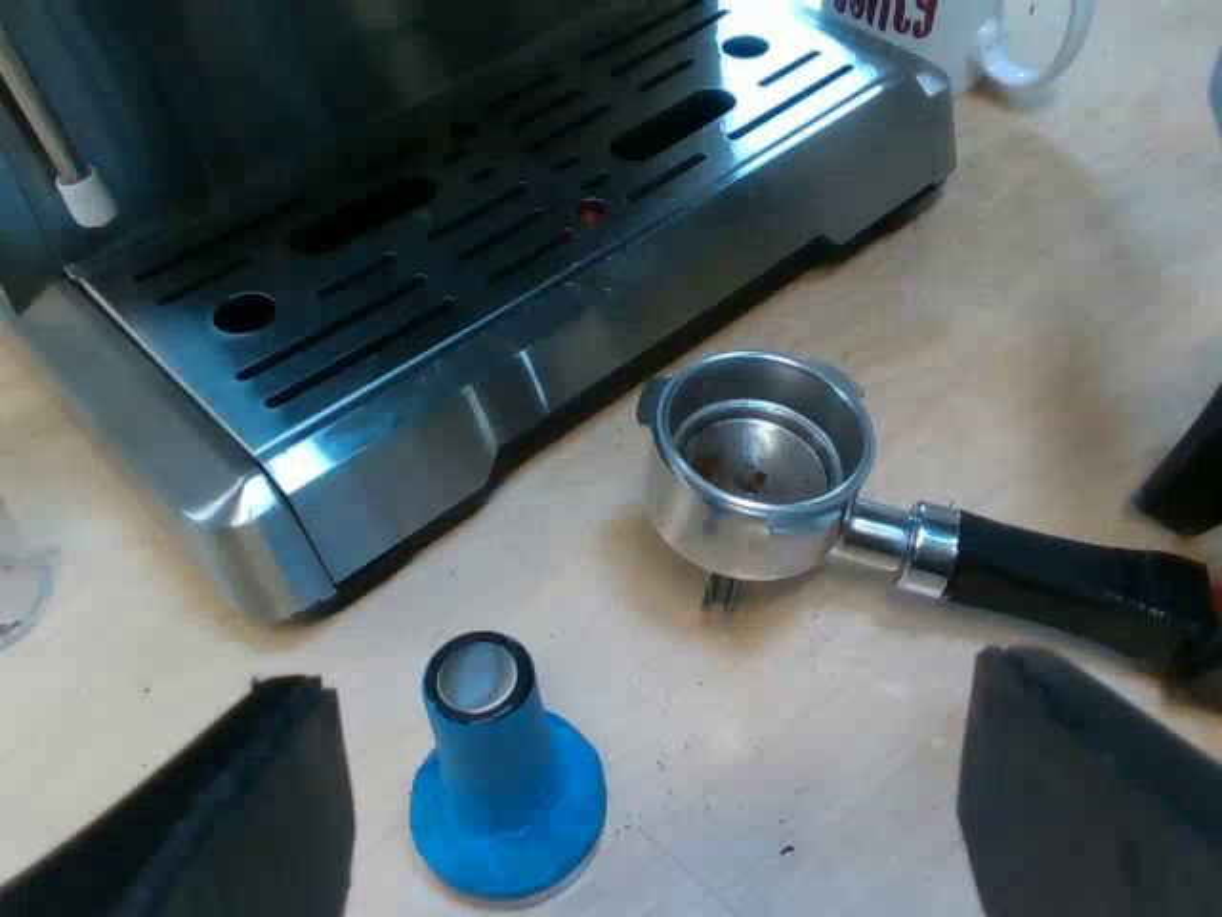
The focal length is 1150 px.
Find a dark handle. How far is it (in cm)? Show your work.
Position in the image: (1142, 602)
Opposite edges: (1068, 631), (1097, 544)
Size in pixels = √((1097 − 1068)² + (631 − 544)²) = 92 px
Physical size ≈ 2.5 cm
Depth = focal length × physical size / size in pixels = 1150 × 2.5 / 92 = 31.2 cm
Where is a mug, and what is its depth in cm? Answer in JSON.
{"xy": [961, 37], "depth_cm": 50.0}
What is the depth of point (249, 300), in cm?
36.4
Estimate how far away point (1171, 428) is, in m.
0.391
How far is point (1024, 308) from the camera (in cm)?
43.3
